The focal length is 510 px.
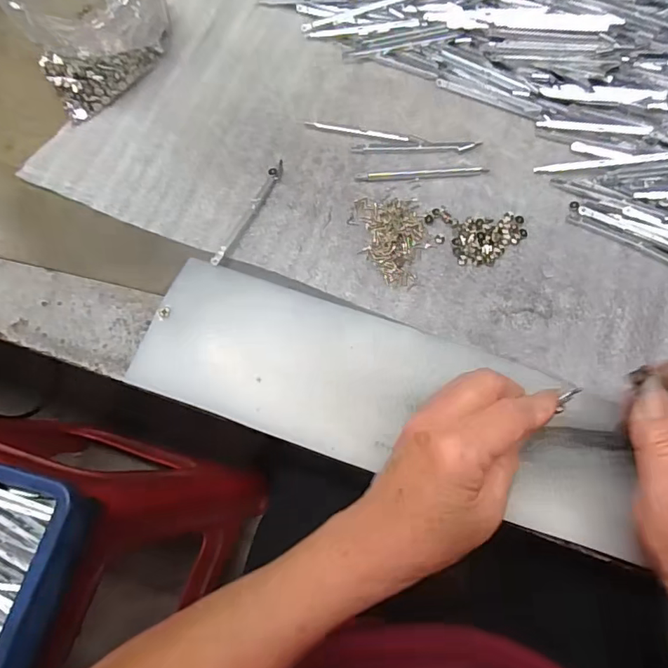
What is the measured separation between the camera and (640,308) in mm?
316

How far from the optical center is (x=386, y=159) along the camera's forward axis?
372mm

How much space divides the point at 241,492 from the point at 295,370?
1.813ft

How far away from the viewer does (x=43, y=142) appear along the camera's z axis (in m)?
0.411

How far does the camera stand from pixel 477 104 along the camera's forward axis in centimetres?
37.8

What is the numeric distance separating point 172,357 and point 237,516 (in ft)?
1.792

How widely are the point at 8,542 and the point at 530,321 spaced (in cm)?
46.4

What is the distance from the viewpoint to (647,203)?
12.83 inches

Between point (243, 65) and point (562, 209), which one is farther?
point (243, 65)

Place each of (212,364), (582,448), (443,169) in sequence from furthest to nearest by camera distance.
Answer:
(443,169), (212,364), (582,448)

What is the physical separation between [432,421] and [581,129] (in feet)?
0.868

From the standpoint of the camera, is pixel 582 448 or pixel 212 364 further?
pixel 212 364

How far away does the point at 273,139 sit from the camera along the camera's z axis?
38.7cm

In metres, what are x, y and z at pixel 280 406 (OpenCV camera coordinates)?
(-0.032, 0.045, 0.318)

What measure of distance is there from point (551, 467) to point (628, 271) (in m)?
0.144

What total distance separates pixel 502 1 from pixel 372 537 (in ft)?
1.269

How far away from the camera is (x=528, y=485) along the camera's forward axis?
11.47 inches

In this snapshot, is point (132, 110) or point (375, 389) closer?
point (375, 389)

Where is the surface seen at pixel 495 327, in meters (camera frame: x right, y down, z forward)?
(0.107, -0.004, 0.326)

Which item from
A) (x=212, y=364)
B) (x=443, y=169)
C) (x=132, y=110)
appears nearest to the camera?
(x=212, y=364)

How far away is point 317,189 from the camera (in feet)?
1.223

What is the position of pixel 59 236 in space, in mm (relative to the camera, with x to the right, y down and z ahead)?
(-190, -67, 380)

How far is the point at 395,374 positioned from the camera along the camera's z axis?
1.047 feet
